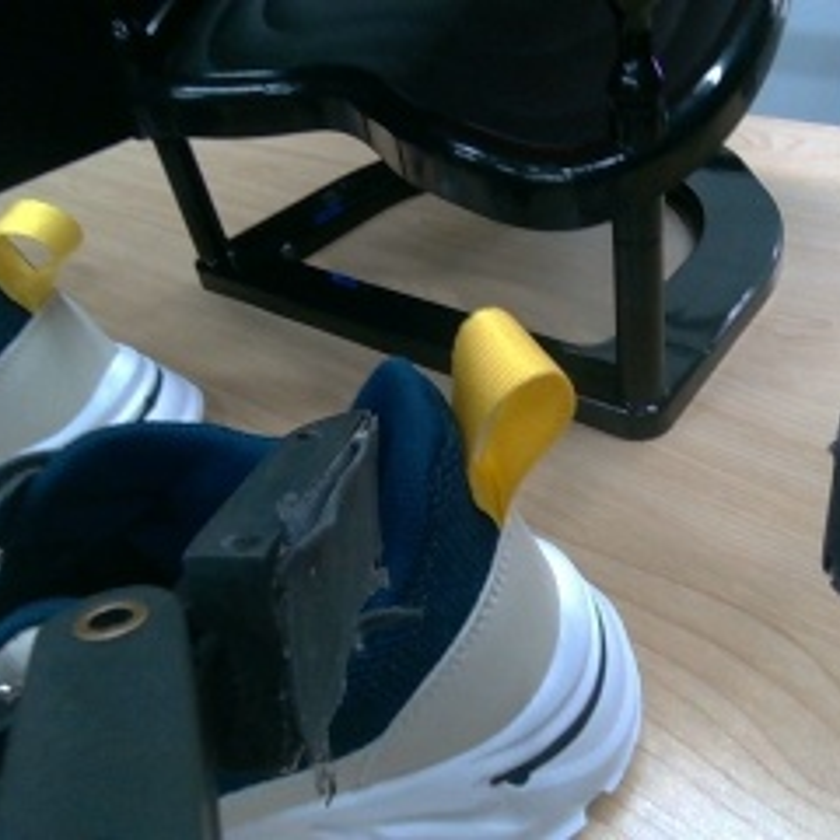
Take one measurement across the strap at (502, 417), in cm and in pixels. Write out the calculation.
Real size ≈ 2.1 cm
Edges: (455, 384), (546, 449)
Size in pixels = √((546 - 455)² + (449 - 384)²) = 112 px
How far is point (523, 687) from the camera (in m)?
0.156
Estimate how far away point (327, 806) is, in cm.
15.0
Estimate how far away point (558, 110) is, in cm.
23.0
